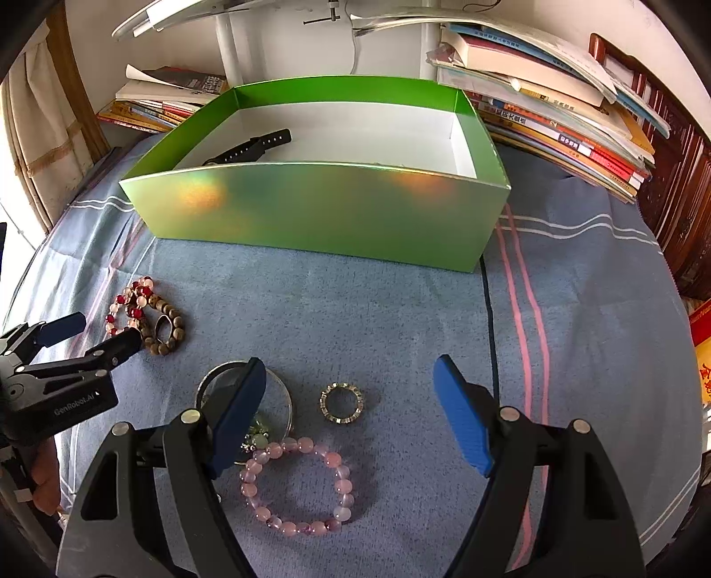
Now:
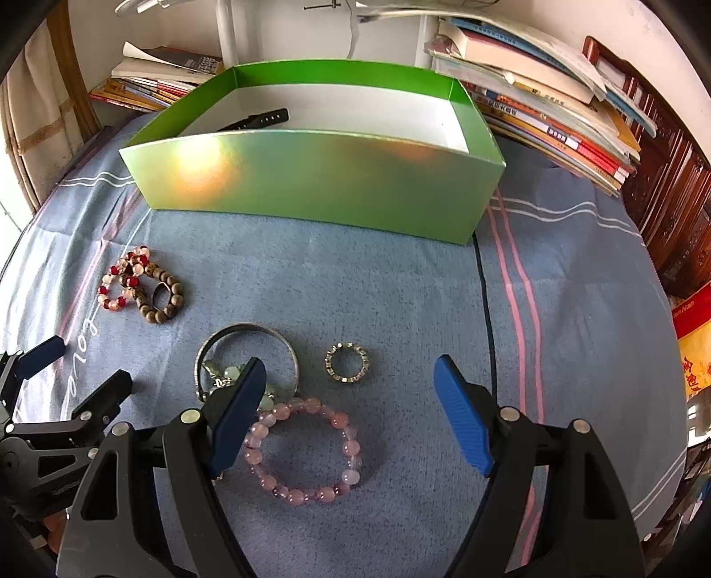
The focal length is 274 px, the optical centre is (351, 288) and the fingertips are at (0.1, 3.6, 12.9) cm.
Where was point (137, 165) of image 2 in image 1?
[138, 196]
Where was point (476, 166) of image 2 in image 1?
[479, 191]
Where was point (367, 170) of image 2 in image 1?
[367, 201]
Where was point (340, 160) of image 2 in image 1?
[341, 192]
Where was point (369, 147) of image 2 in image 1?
[369, 177]
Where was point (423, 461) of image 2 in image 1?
[417, 501]
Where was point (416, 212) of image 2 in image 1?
[418, 241]
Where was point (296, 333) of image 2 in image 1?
[292, 371]
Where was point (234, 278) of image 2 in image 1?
[233, 313]
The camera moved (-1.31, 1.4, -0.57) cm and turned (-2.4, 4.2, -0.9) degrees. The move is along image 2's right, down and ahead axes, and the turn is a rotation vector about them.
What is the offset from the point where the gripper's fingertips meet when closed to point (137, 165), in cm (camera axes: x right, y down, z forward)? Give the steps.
Match in image 1: (138, 196)
Lens distortion: too large to triangulate
Estimated depth ~ 14.8 cm
Right of the camera ~ -16.7 cm
Down from the camera ~ -9.7 cm
From the fingertips = (right, down, depth) - fingertips = (-16.7, -9.7, 14.8) - (0.1, 3.6, 12.9) = (-16.8, -13.3, 1.9) cm
Would closing now pinch that exact spot? no
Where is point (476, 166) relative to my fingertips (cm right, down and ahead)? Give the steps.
Match in image 1: (479, 191)
Lens distortion: too large to triangulate
Estimated depth ~ 12.5 cm
Right of the camera ~ 6.6 cm
Down from the camera ~ -6.5 cm
From the fingertips = (right, down, depth) - fingertips = (6.6, -6.5, 12.5) - (0.1, 3.6, 12.9) = (6.5, -10.1, -0.4) cm
Would closing now pinch that exact spot? no
